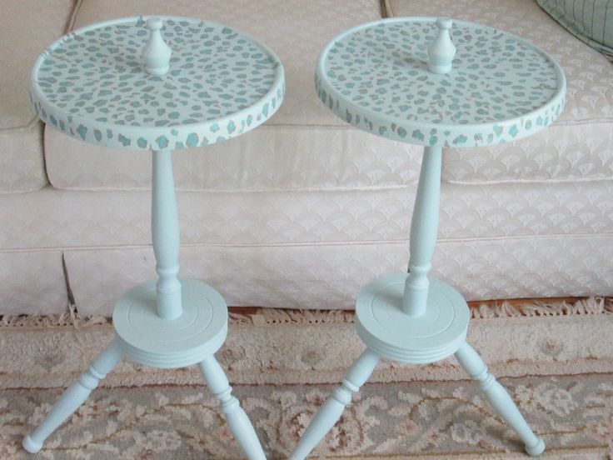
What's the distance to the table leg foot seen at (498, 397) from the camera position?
around 198 cm
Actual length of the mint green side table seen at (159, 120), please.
around 61 cm
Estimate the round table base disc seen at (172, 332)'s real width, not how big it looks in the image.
around 16 cm
